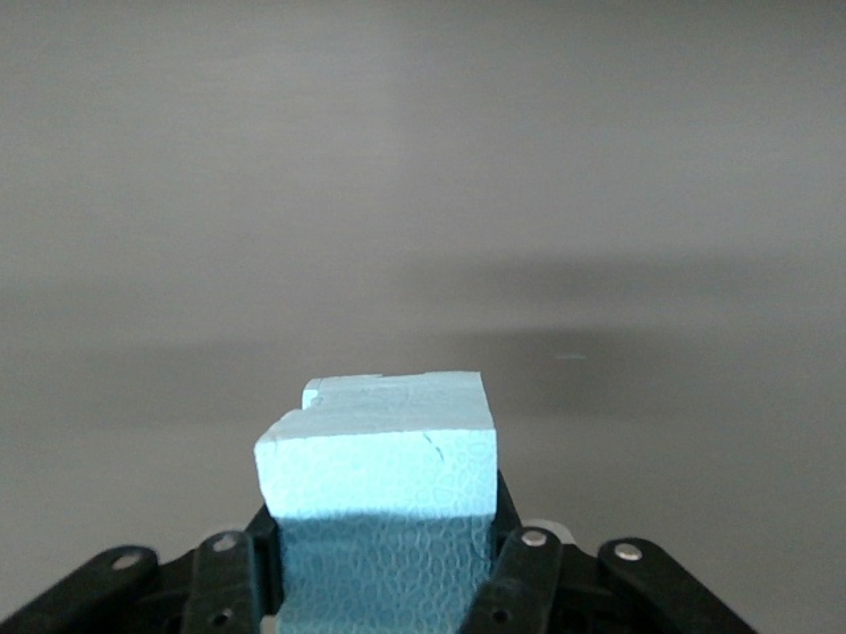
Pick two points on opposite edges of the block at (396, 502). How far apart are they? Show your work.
True size ~ 5.7 cm
Endpoints: (267, 505), (494, 501)
Size in pixels = sqrt((494 - 267)**2 + (505 - 501)**2) = 227 px
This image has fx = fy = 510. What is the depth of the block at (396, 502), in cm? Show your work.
Distance = focal length * true size / size in pixels = 510 * 5.7 / 227 = 12.8 cm
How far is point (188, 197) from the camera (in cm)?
35.9
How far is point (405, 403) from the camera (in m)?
0.155
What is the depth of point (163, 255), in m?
0.371
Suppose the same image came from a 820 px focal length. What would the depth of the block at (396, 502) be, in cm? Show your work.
Distance = focal length * true size / size in pixels = 820 * 5.7 / 227 = 20.6 cm
